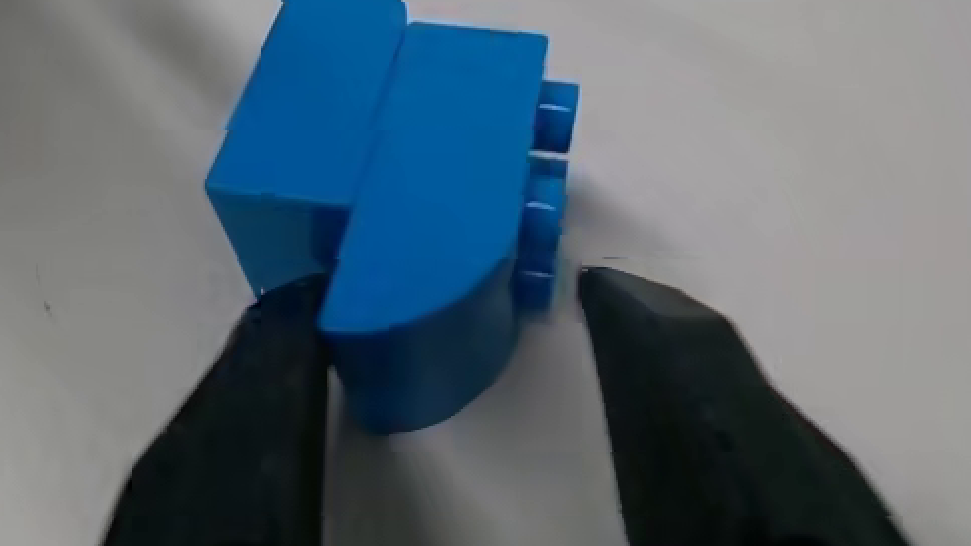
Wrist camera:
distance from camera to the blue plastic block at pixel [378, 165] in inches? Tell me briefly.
3.6 inches.

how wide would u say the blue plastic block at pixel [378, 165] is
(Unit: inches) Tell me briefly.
About 1.8 inches, judging by the image.

